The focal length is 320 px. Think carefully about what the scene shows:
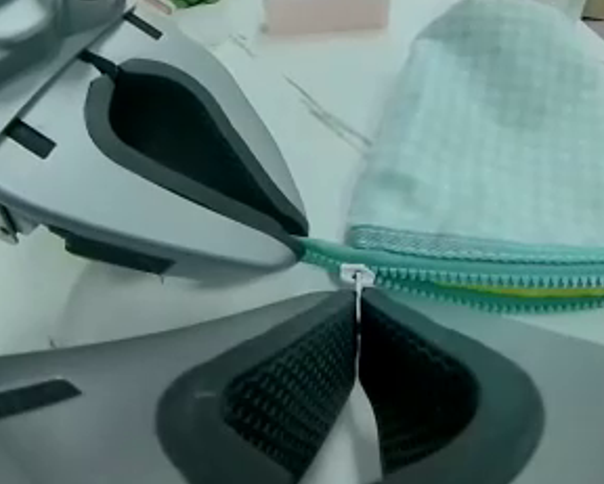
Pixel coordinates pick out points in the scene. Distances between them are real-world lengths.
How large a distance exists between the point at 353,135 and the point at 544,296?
0.135 meters

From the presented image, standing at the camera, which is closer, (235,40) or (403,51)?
(403,51)

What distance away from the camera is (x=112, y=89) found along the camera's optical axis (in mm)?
88

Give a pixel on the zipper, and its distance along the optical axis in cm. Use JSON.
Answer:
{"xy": [535, 279], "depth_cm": 9.4}

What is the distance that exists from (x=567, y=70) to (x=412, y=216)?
0.127 m

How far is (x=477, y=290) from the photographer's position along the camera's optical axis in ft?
0.347

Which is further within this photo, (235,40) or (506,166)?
(235,40)

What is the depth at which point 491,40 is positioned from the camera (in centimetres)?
13.2

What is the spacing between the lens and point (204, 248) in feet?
0.323

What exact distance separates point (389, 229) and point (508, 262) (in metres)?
0.046

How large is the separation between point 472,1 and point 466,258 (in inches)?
6.13

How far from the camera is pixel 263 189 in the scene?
0.119m

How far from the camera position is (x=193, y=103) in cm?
10.9

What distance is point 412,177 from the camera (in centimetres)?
12.9

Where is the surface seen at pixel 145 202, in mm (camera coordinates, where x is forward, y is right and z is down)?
(90, -45, -9)

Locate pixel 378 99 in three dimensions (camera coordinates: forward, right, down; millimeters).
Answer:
(201, 52, -98)

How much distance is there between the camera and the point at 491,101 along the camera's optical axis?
138 mm

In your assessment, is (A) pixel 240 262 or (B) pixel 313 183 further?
(B) pixel 313 183
